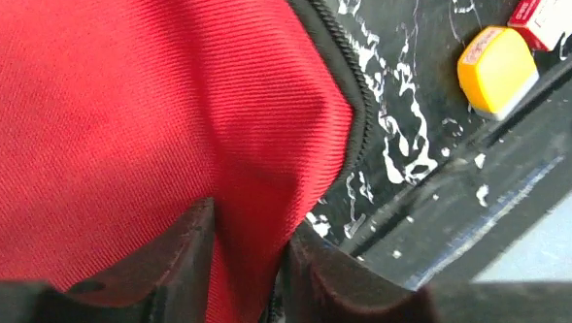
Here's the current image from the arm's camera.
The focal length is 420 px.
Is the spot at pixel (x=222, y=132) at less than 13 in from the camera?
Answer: Yep.
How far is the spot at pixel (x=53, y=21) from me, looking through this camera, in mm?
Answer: Roughly 121 mm.
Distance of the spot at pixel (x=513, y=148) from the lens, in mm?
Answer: Roughly 356 mm.
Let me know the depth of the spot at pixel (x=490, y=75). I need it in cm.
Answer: Roughly 27.6 cm.
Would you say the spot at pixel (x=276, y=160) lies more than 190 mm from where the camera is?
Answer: Nope.
